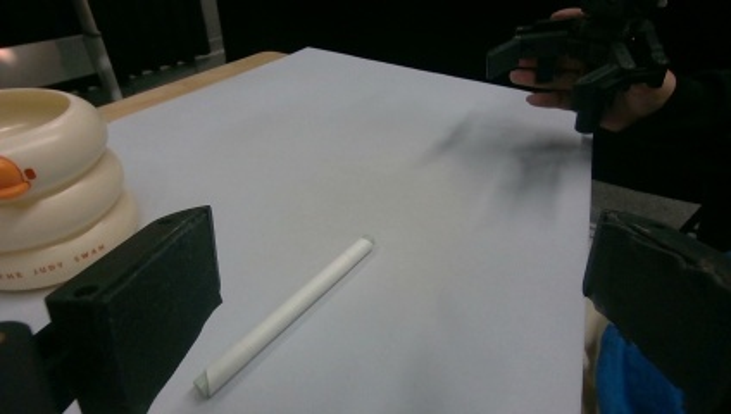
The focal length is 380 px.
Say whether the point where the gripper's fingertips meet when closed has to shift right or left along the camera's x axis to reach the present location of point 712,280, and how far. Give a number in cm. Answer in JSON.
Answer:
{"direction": "right", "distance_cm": 4.7}

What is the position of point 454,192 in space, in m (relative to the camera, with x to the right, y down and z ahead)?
(0.084, -0.014, 0.356)

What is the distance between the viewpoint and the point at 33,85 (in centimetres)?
147.1

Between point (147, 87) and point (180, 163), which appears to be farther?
point (147, 87)

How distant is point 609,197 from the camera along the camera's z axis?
138.5cm

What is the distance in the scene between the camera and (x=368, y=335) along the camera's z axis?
22.8cm

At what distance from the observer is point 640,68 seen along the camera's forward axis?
30.6 cm

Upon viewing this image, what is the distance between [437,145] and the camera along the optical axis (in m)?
0.427

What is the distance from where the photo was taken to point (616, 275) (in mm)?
79

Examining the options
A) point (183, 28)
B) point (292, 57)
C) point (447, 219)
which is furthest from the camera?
point (183, 28)

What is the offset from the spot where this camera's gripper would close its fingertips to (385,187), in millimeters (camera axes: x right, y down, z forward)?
(9, -27, 243)

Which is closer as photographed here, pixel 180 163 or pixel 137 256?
pixel 137 256

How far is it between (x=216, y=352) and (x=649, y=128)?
1.487 feet

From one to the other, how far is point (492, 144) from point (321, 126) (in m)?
0.203

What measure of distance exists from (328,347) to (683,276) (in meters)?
0.187

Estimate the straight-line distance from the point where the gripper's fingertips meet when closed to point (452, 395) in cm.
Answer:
13.5

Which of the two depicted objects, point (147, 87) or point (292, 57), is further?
point (147, 87)

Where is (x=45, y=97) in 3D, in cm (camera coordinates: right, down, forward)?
(-20.7, -7.1, 24.1)

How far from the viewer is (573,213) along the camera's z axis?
339mm

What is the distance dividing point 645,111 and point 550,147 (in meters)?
0.095

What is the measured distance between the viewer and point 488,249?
11.66 inches

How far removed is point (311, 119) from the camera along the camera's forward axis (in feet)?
1.524

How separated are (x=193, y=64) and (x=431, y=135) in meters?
2.553

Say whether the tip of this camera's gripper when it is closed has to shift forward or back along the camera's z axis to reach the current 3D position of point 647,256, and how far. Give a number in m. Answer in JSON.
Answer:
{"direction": "back", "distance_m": 0.042}

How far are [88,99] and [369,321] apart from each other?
233.6cm

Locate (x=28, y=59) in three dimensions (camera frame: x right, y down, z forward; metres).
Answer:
(-1.293, -0.567, 1.427)

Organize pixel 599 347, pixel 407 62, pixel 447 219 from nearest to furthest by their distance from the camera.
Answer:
pixel 599 347, pixel 447 219, pixel 407 62
